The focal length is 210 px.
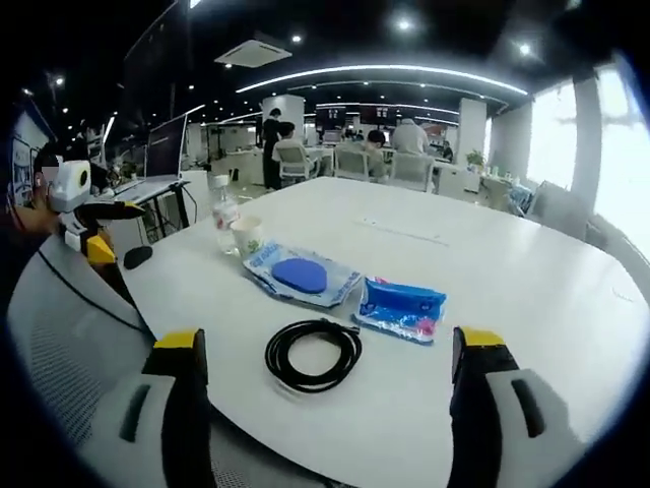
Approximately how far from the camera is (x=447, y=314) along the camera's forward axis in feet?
0.99

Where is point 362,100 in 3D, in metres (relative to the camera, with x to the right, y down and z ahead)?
(0.876, -3.680, 4.771)

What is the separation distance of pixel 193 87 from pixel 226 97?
1.05 metres

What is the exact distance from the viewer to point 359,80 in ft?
13.68

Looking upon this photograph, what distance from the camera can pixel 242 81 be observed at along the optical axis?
377.6cm

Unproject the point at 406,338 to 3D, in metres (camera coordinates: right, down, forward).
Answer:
(0.111, 0.140, 0.269)

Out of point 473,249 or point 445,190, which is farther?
point 445,190

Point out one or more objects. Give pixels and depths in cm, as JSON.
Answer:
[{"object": "paper cup", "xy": [246, 236], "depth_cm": 40.2}]

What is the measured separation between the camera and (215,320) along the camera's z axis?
28.5cm

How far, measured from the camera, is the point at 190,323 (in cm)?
27.1

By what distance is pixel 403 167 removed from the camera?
7.251 ft

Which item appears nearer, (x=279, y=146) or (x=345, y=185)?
(x=345, y=185)

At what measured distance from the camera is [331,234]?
1.865 feet

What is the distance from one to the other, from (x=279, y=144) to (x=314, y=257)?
111.70 inches

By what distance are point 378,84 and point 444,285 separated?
19.396 feet

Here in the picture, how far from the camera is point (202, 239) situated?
1.738 ft

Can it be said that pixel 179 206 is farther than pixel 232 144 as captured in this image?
No

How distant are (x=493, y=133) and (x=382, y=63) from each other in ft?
11.42
